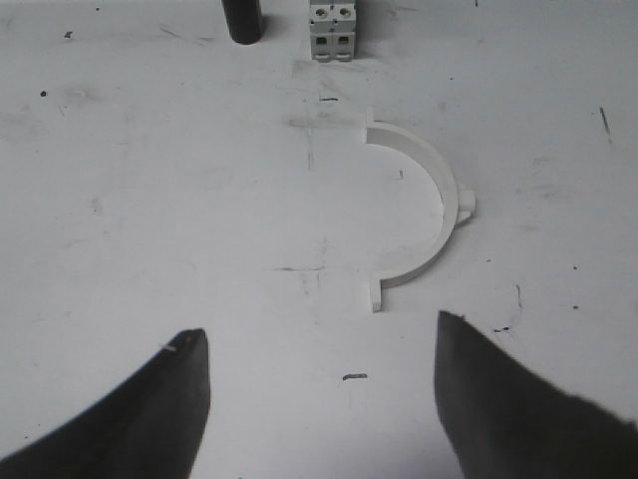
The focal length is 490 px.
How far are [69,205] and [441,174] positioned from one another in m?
0.269

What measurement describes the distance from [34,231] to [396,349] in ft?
0.870

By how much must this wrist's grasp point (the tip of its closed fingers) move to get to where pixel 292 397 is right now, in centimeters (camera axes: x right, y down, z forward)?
(-1.7, 7.2, 18.5)

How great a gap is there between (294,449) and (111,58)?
0.341 m

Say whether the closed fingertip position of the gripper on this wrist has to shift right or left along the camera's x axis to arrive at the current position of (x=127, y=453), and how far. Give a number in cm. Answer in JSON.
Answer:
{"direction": "left", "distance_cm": 3.0}

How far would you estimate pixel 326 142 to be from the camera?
0.377 m

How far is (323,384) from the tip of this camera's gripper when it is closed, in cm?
19.8

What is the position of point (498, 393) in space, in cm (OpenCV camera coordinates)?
(3.1, 2.8, 8.3)

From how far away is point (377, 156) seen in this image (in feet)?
1.219

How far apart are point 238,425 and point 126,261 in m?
0.135

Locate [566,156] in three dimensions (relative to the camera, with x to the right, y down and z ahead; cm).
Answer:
(18.5, -5.3, 36.5)

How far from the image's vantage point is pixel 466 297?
32.4 centimetres

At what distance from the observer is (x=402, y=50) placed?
0.412 meters

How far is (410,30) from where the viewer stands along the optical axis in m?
0.421

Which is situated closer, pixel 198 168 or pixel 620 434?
pixel 620 434

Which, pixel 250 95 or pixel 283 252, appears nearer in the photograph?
pixel 283 252

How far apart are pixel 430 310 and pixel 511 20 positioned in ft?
0.880

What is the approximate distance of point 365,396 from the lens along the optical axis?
0.300 metres

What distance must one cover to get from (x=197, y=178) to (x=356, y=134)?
12.5 centimetres

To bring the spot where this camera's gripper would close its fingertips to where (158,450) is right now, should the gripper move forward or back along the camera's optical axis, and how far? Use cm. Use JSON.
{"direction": "back", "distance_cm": 3.2}

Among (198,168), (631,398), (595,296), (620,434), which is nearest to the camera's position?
(620,434)

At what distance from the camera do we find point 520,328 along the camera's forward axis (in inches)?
12.38

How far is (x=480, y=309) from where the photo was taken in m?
0.320

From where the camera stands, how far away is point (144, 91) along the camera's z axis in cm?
40.2

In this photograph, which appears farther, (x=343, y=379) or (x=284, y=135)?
(x=284, y=135)

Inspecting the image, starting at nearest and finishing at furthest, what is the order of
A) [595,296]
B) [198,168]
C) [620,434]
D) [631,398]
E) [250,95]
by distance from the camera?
1. [620,434]
2. [631,398]
3. [595,296]
4. [198,168]
5. [250,95]

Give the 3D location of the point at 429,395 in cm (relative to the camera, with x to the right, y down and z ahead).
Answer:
(6.9, 10.2, 30.0)
